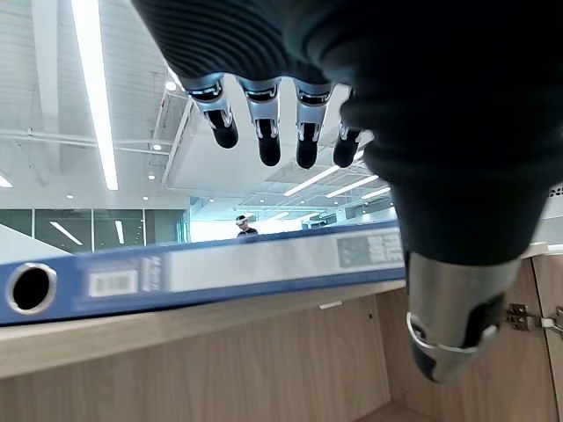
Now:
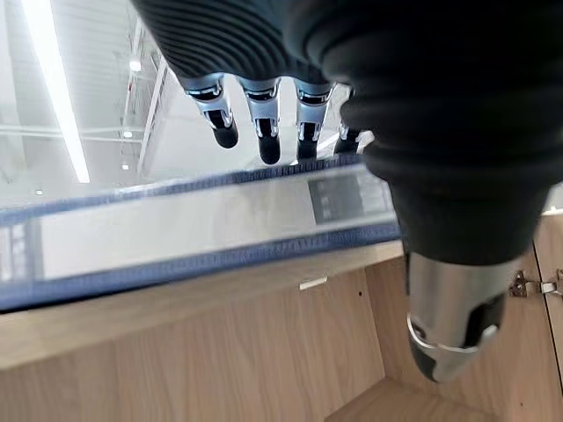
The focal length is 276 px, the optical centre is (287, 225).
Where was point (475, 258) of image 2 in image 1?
on the gripper
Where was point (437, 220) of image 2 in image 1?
on the gripper
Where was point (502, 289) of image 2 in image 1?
on the gripper
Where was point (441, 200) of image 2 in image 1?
on the gripper
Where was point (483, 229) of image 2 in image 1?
on the gripper
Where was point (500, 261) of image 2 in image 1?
on the gripper
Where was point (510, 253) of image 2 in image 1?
on the gripper
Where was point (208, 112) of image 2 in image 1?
on the gripper
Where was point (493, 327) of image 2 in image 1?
on the gripper
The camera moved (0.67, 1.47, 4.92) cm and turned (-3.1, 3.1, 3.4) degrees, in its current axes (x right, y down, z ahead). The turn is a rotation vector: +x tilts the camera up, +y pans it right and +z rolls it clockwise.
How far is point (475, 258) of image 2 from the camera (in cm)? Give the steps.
Match in image 1: it moves with the camera, so can't triangulate
Depth ≈ 6.7 cm
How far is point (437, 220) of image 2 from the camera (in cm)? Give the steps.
Match in image 1: it moves with the camera, so can't triangulate
Depth ≈ 6.5 cm
